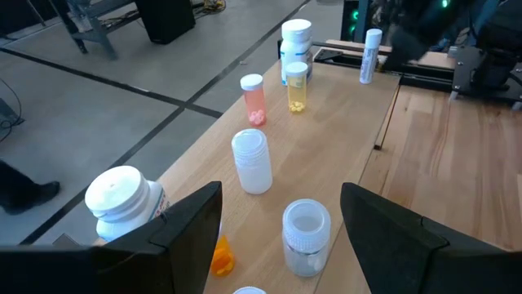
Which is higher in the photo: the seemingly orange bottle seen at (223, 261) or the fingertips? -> The fingertips.
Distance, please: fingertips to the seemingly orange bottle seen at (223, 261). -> 5.2 inches.
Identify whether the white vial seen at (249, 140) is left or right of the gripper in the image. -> Left.
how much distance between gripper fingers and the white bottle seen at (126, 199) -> 4.8 inches.
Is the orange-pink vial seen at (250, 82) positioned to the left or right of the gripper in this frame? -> Left.
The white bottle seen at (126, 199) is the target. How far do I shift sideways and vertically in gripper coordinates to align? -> 4.0 inches left / 1.4 inches down.
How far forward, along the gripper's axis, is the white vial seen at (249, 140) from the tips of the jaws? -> 5.0 inches.
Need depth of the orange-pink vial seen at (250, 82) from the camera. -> 12.1 inches.
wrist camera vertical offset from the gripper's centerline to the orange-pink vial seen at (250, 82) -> 0.9 inches up.
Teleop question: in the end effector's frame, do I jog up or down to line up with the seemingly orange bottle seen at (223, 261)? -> Down.
